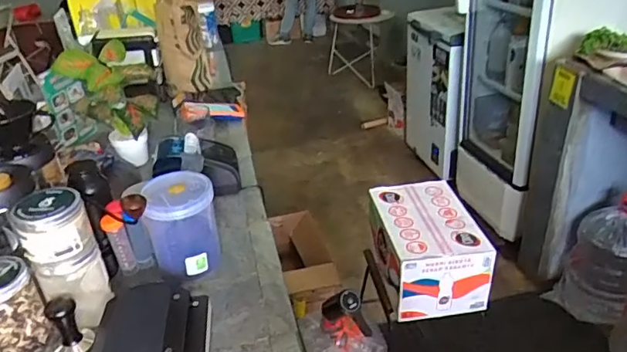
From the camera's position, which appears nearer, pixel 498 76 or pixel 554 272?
pixel 554 272

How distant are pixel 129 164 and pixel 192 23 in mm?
613

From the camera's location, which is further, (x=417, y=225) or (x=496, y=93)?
(x=496, y=93)

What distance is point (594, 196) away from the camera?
6.940ft

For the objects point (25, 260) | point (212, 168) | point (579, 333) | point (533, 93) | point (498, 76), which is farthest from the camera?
point (498, 76)

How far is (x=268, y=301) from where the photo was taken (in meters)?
0.811

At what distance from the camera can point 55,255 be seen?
70.5 centimetres

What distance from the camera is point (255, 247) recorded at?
95.4 cm

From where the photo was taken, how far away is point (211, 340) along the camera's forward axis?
2.479ft

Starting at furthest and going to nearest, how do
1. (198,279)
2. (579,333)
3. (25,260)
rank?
1. (579,333)
2. (198,279)
3. (25,260)

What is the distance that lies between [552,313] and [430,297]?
84.6cm

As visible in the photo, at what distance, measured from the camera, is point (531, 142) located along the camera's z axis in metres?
2.374

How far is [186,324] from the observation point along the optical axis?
29.07 inches

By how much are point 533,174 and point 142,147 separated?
6.128ft

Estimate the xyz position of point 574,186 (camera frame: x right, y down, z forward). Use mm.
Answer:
(1089, 43, 2093)

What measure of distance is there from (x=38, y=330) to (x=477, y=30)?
2463mm

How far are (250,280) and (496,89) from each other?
6.900ft

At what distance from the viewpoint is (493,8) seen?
99.34 inches

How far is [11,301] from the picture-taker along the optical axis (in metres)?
0.701

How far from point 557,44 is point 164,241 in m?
1.894

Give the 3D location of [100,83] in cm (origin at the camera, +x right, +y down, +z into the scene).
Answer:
(-46.6, -20.2, 110.0)

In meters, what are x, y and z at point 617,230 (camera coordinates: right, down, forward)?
(1.140, 0.204, 1.885)

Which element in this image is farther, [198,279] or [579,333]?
[579,333]
